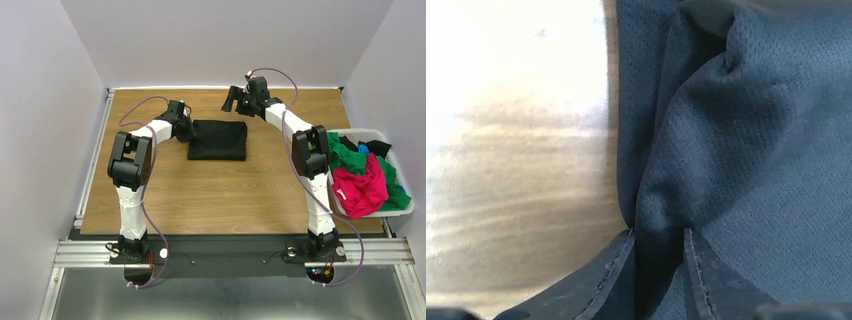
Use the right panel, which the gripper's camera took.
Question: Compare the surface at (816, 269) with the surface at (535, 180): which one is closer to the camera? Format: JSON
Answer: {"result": "surface at (535, 180)"}

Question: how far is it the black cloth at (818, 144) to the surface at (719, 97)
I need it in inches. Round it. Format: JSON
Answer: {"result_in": 2}

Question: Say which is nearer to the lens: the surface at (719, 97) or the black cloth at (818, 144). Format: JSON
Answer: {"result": "surface at (719, 97)"}

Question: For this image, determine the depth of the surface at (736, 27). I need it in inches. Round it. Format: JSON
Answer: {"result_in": 5}

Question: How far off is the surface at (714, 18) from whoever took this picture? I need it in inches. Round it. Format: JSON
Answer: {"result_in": 5}

